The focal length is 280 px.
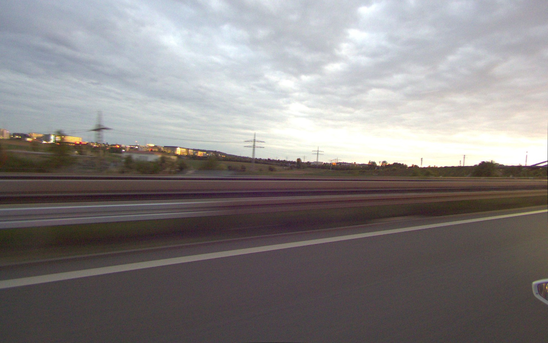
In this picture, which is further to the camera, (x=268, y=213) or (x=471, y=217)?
(x=471, y=217)

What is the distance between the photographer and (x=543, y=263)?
4916 millimetres

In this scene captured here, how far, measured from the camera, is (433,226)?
8147 mm

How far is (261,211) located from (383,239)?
2.87m

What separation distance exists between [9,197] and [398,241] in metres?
9.14

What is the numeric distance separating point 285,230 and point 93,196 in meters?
5.24

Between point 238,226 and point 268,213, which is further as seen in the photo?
point 268,213

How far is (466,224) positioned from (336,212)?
3952 mm

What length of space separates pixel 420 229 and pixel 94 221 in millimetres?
7627

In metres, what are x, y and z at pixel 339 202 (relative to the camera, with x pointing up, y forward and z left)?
(-0.79, 8.01, -1.79)

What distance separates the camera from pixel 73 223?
188 inches

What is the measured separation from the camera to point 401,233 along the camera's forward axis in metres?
7.04

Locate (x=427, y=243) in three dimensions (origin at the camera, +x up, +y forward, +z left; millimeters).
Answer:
(-1462, 6086, -3290)

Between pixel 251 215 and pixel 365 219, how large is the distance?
3.88 metres

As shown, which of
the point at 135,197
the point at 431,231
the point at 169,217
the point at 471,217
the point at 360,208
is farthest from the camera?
the point at 471,217

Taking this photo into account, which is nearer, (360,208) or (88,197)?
(88,197)

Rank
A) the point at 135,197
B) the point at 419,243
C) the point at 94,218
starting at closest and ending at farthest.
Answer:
the point at 94,218, the point at 419,243, the point at 135,197

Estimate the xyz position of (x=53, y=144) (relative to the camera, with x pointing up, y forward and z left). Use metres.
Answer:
(7.73, 78.94, 62.54)

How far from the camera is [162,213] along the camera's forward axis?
5578 millimetres

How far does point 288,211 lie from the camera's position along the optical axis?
298 inches

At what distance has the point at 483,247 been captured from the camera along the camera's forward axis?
5864 millimetres

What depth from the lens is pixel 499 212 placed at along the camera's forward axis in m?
11.4

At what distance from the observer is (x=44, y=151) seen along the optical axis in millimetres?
77568
